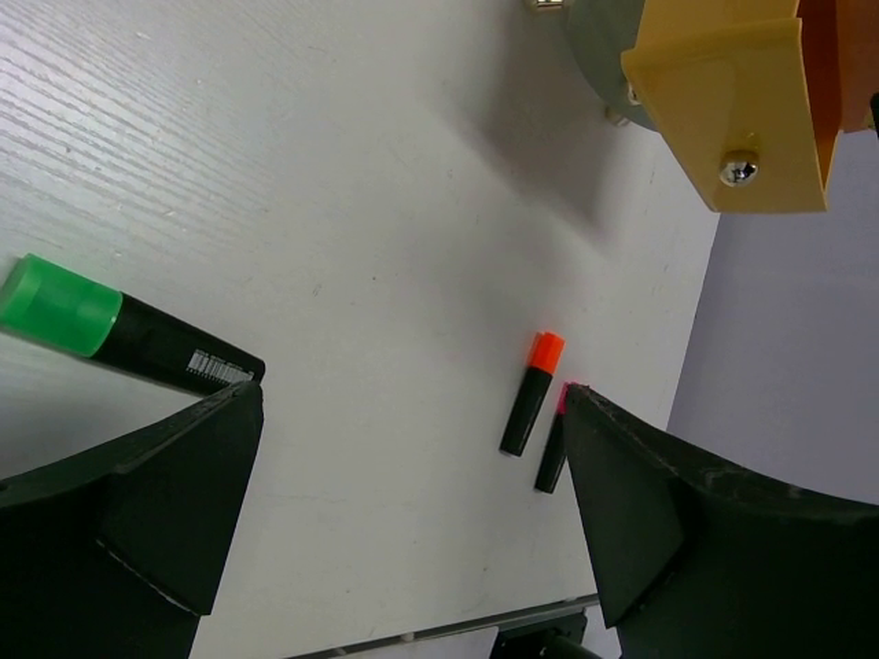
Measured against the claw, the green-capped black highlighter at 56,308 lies left.
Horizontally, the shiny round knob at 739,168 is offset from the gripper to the right.
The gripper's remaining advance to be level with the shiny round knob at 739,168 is 21.0 centimetres.
